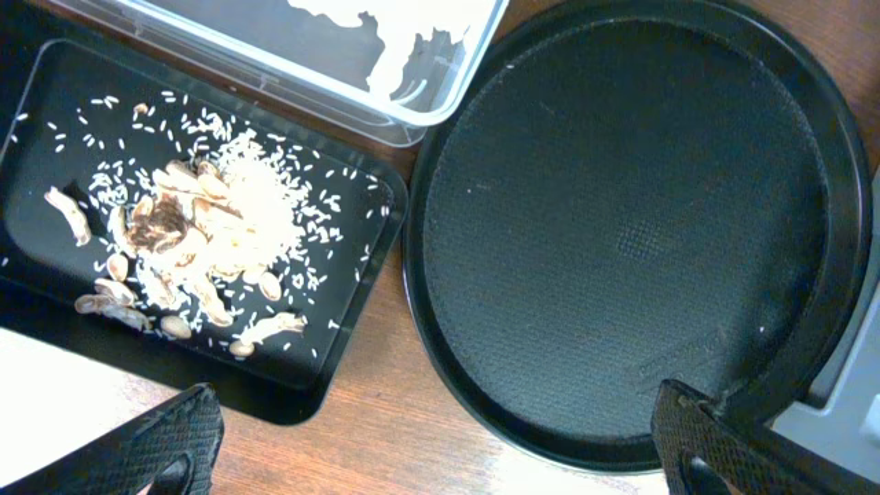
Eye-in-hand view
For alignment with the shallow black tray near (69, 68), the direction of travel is left.
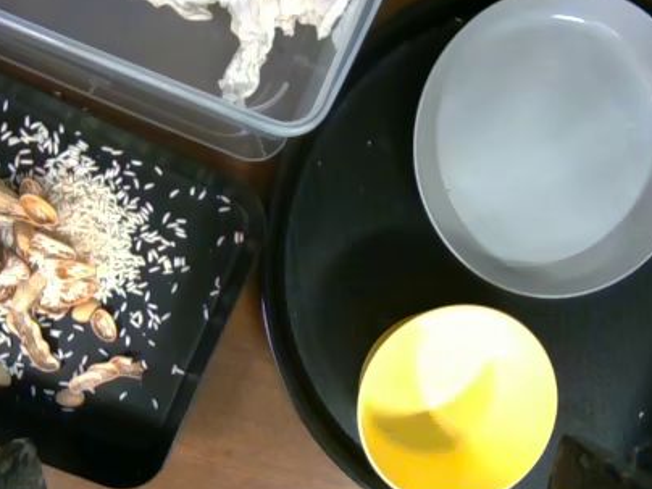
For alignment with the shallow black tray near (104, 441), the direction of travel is left.
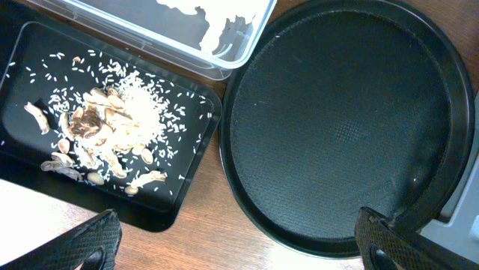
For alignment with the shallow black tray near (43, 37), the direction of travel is left.
